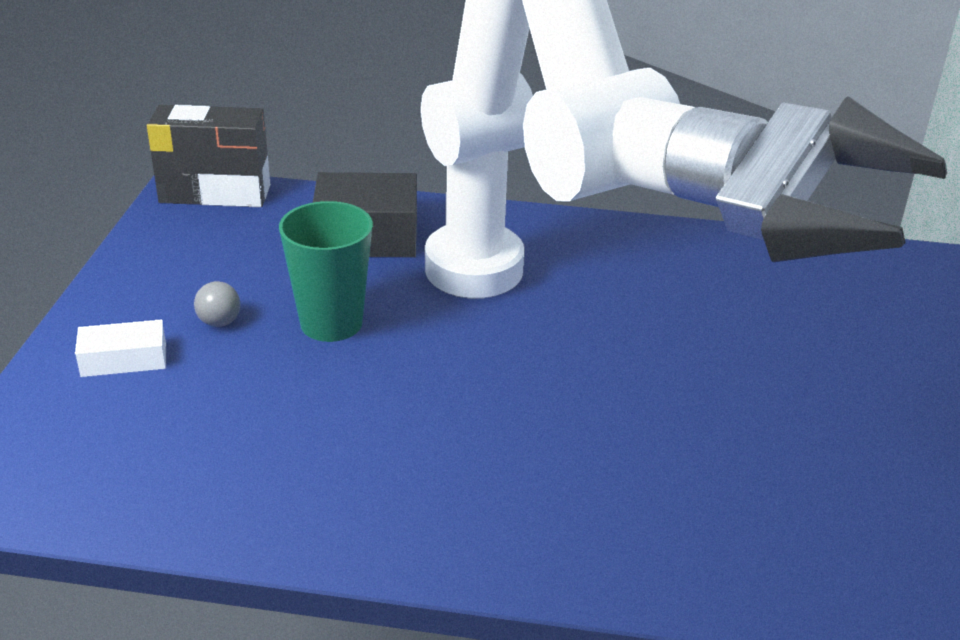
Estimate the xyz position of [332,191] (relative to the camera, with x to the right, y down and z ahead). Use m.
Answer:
(-0.153, -0.133, 1.233)

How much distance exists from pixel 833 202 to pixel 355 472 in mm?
2371

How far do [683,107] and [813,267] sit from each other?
532 mm

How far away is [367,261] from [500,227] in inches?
5.90

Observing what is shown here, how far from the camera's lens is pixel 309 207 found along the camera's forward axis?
110.3 cm

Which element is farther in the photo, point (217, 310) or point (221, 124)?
point (221, 124)

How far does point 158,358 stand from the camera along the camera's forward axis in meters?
1.068

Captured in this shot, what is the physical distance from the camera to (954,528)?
3.080 feet

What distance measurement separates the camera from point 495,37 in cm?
101.3

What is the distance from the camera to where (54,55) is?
3687 millimetres

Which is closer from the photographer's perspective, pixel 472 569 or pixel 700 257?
pixel 472 569

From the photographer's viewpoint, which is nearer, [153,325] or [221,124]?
[153,325]

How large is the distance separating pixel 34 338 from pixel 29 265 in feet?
5.746

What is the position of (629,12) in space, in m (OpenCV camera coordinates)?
(0.468, -0.962, 3.724)

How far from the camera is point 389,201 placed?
121.9cm

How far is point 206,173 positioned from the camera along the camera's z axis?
128.8 cm

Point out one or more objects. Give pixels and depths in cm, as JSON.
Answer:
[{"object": "cup", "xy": [328, 270], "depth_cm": 105.7}, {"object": "block", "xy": [121, 348], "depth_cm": 105.5}]

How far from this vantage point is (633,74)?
807 millimetres
